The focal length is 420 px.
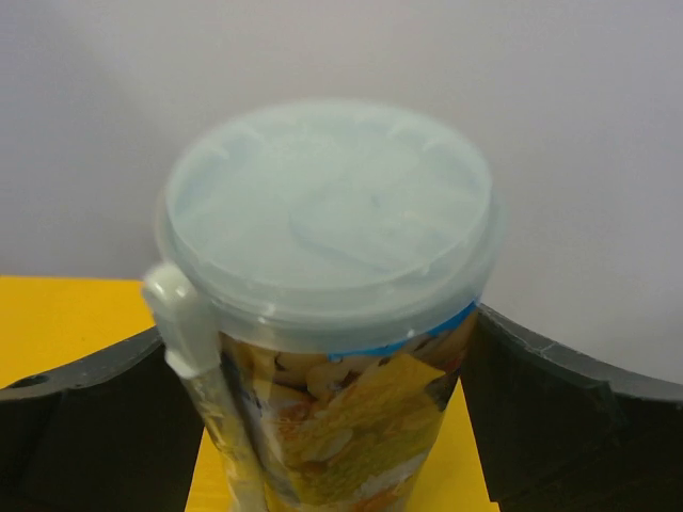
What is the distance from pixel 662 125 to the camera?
0.231 metres

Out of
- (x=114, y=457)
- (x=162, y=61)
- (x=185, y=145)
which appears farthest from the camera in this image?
(x=185, y=145)

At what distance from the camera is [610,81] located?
22.3 centimetres

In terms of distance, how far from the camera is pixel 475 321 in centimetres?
12.2

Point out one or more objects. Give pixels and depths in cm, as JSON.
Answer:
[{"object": "tall orange-labelled can", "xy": [331, 267], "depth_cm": 6.8}]

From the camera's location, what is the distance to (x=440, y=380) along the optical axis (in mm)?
92

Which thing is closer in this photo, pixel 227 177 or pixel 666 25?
pixel 227 177

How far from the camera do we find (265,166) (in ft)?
0.278

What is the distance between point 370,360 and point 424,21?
0.222 metres

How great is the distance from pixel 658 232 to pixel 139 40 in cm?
37.9

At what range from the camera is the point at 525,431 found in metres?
0.090

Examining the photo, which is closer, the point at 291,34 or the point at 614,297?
the point at 291,34

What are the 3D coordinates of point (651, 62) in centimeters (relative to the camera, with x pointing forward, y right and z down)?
(21.3, 16.0, -10.1)

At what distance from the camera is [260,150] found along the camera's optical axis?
0.290 feet

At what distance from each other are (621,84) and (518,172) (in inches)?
2.80

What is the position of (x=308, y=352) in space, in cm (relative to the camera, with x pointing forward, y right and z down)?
(6.8, -0.5, 1.6)

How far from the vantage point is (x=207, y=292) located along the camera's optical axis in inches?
2.70

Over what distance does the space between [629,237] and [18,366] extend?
37.5 cm
